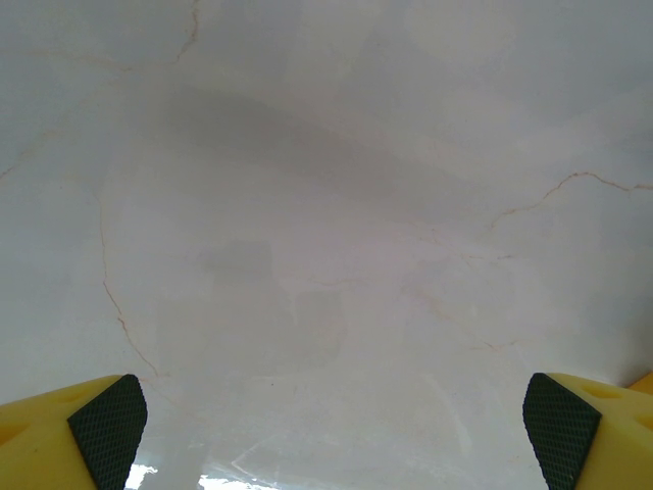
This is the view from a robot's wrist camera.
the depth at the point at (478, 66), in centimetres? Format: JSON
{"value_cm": 21.8}
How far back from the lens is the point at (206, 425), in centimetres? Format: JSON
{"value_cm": 18.3}
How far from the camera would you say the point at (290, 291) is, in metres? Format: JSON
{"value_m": 0.193}
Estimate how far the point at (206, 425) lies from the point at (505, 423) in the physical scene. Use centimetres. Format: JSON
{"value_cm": 15.5}
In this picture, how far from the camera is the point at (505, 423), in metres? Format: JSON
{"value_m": 0.215}
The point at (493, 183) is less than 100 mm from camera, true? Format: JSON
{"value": false}
